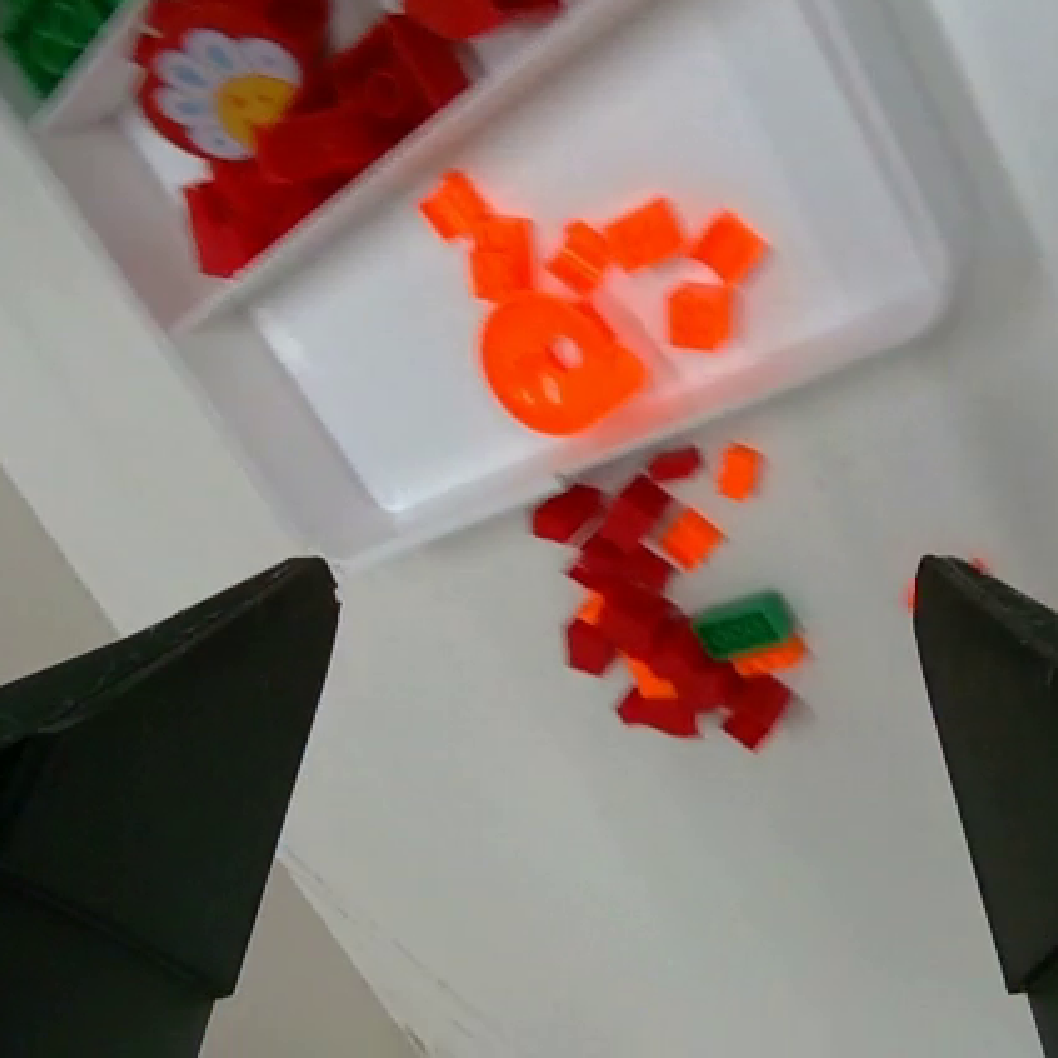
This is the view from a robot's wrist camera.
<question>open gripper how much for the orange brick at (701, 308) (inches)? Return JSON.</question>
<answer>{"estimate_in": 0.7}</answer>
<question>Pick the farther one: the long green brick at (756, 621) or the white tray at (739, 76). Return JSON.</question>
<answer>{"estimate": "long green brick"}</answer>
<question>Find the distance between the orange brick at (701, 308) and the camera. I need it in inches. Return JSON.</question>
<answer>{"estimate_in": 10.8}</answer>
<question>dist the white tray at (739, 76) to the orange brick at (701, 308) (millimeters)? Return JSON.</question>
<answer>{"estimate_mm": 61}</answer>
